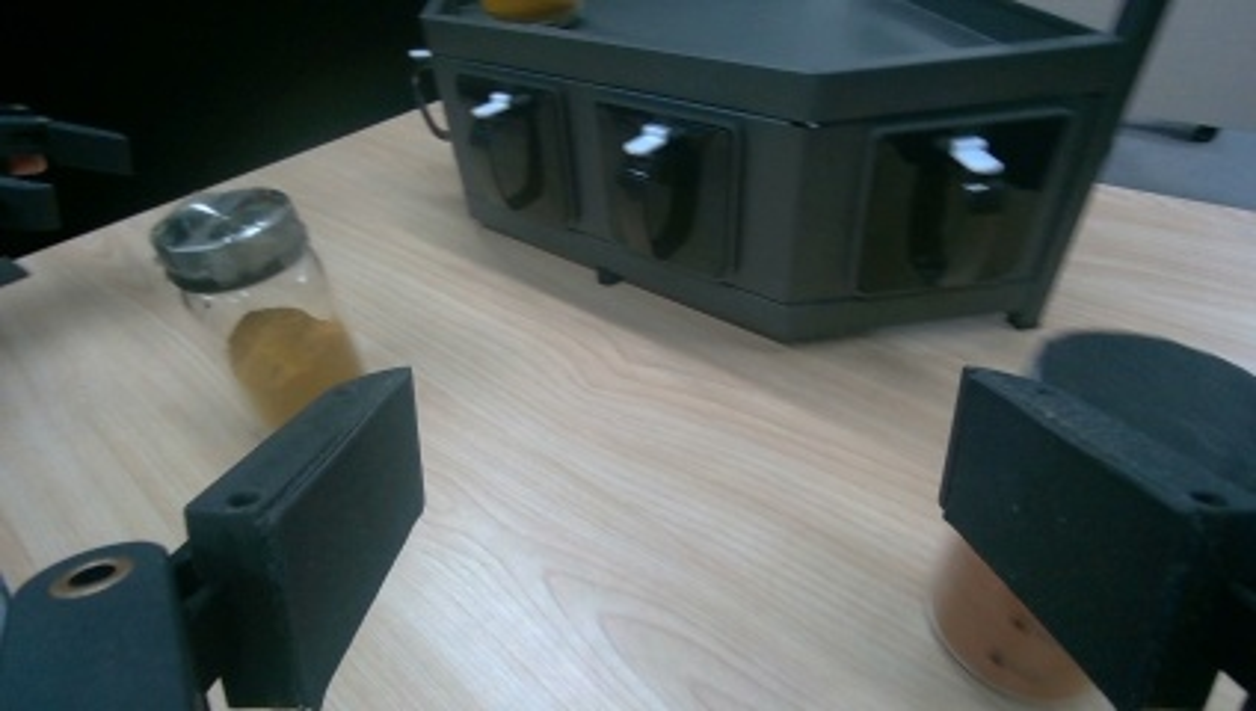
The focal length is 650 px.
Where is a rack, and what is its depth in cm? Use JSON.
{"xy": [801, 164], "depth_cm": 26.3}
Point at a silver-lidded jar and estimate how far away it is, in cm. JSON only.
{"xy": [265, 303], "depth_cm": 26.9}
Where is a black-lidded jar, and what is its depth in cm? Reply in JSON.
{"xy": [1127, 389], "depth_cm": 15.9}
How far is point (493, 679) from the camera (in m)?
0.205
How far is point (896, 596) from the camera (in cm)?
21.8
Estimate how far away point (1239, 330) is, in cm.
32.3
